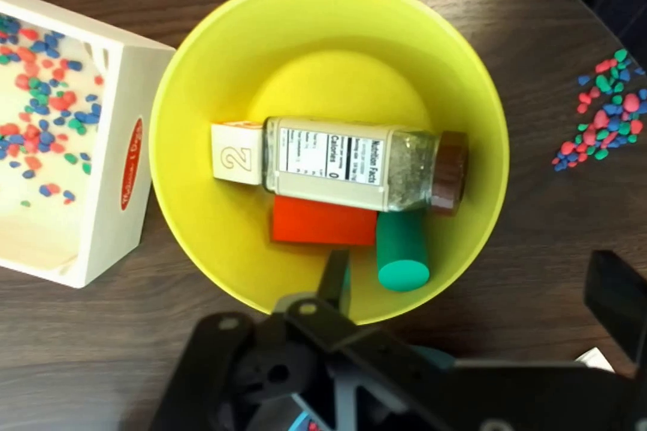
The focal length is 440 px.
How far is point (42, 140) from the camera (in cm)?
26.4
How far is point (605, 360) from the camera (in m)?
0.333
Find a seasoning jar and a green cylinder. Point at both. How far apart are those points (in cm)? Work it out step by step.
Seasoning jar: pixel (372, 166), depth ~ 22.2 cm
Green cylinder: pixel (401, 249), depth ~ 23.9 cm
Gap in the image plane ~ 4.6 cm
Depth gap = 23.9 - 22.2 = 1.7 cm
Distance = sqrt(gap in the image plane**2 + depth gap**2) = sqrt(4.6**2 + 1.7**2) = 4.9 cm
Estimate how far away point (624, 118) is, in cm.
27.9
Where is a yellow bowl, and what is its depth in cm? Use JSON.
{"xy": [364, 60], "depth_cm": 26.0}
